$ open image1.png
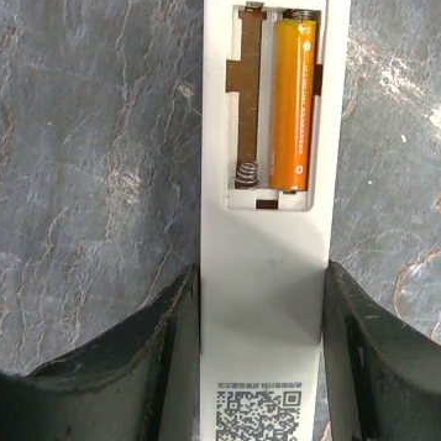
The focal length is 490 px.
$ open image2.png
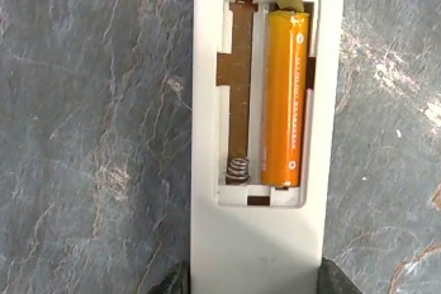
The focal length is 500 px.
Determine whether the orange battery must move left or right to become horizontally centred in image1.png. Left
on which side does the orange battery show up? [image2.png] Right
